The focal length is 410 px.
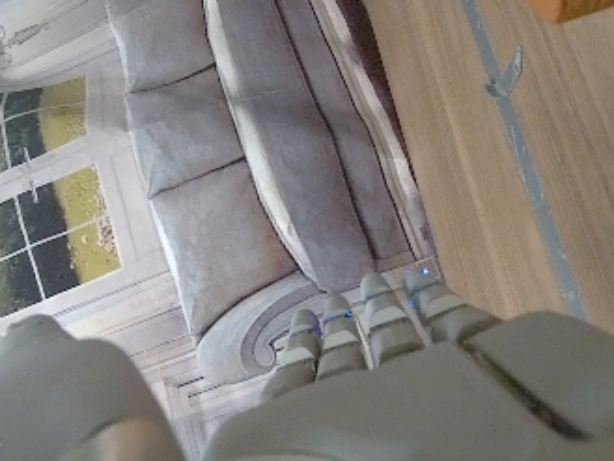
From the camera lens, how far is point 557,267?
27.5cm

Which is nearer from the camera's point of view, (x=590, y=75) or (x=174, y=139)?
(x=590, y=75)

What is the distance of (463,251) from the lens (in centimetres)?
44.3

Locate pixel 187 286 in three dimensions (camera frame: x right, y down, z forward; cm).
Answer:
(-16.9, 7.3, 56.3)

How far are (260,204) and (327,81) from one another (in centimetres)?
20.6

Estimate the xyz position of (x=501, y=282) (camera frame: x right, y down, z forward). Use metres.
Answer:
(0.161, 0.042, 0.365)

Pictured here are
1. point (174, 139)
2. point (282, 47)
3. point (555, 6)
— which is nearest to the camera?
point (555, 6)

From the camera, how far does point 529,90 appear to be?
265mm

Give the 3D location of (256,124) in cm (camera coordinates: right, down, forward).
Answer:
(-7.6, -13.9, 60.8)

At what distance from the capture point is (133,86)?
2.212ft

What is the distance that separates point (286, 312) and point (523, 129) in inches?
13.89

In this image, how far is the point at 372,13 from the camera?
0.617 metres

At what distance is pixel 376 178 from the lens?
0.586 meters

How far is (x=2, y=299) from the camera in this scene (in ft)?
1.893

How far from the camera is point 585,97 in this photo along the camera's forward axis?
21.9 cm

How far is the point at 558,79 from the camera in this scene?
9.29 inches

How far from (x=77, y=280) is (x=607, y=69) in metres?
0.611

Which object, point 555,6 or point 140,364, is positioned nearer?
point 555,6

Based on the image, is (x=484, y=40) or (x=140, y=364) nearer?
(x=484, y=40)

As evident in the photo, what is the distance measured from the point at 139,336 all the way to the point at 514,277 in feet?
1.517

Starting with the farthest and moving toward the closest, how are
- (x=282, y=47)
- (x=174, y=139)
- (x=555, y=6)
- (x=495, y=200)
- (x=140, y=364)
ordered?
(x=282, y=47) > (x=174, y=139) > (x=140, y=364) > (x=495, y=200) > (x=555, y=6)

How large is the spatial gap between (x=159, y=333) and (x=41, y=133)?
1.127 feet

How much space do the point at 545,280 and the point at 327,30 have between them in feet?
1.647
